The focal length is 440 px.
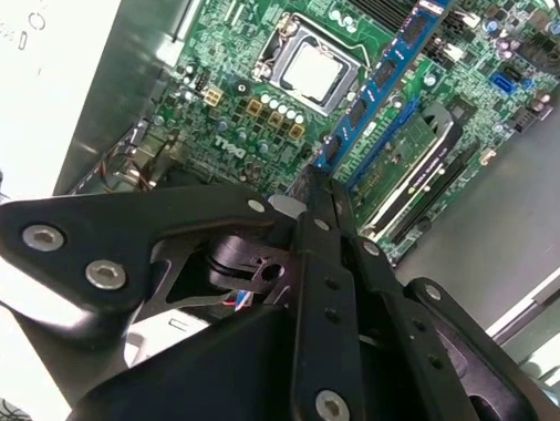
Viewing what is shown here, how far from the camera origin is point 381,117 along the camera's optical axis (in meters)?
0.332

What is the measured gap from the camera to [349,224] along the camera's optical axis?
0.465 ft

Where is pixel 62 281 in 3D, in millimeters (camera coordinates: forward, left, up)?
(68, 34, -11)

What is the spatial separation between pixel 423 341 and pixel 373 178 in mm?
238

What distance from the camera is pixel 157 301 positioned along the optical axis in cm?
9.7

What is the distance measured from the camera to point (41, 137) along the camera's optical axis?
20.1cm

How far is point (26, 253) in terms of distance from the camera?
0.070 meters

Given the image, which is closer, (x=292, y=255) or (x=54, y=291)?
(x=54, y=291)

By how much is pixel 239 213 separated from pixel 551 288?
185mm

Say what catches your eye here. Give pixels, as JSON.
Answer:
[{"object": "ram", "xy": [390, 73]}]

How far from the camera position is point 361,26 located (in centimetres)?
30.1

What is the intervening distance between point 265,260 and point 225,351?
0.046 meters

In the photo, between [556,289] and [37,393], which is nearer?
[37,393]

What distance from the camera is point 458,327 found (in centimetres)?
10.8

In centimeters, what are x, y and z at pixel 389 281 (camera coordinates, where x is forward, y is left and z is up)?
(11.5, -2.9, -1.9)

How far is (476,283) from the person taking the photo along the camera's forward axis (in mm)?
289

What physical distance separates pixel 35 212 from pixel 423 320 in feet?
0.266

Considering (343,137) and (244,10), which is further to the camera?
(244,10)
